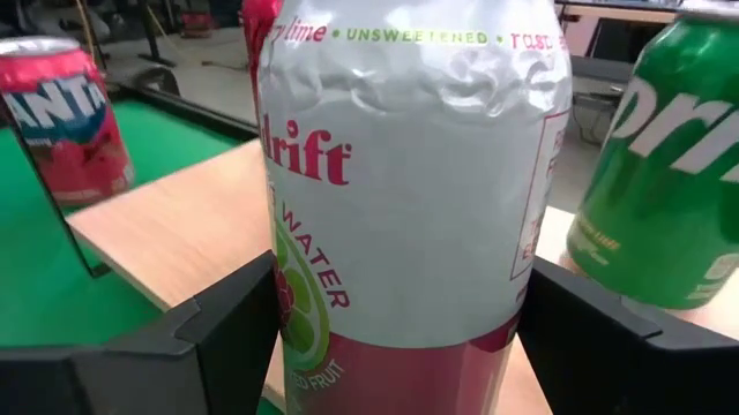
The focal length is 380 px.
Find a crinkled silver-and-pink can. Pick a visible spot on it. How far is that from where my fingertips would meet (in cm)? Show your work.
Where the fingertips would meet: pixel (403, 270), depth ≈ 10.9 cm
Crinkled silver-and-pink can: pixel (403, 197), depth ≈ 6.1 cm
Forward = object depth - fingertip depth = 6.1 - 10.9 = -4.8 cm
Right of the fingertips ≈ -0.5 cm
Down from the fingertips ≈ -2.0 cm
Distance = sqrt(forward^2 + right^2 + down^2) = sqrt((-4.8)^2 + (-0.5)^2 + (-2.0)^2) = 5.2 cm
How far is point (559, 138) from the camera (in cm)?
6.9
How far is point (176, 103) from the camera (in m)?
0.482
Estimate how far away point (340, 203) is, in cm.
6.3
